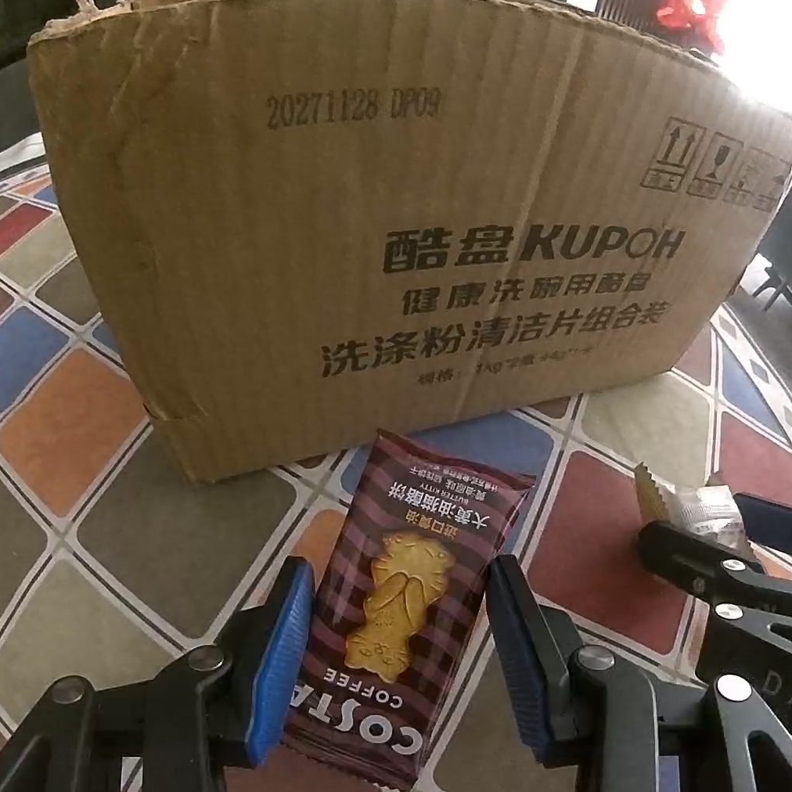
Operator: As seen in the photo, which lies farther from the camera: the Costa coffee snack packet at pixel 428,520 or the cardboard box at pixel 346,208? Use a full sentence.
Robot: Comparing how far the Costa coffee snack packet at pixel 428,520 and the cardboard box at pixel 346,208 are from the camera, the farther is the Costa coffee snack packet.
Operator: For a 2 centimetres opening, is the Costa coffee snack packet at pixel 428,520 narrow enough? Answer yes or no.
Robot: No.
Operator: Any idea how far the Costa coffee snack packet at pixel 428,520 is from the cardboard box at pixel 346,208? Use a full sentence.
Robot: The direct distance between the Costa coffee snack packet at pixel 428,520 and the cardboard box at pixel 346,208 works out to 3.0 inches.
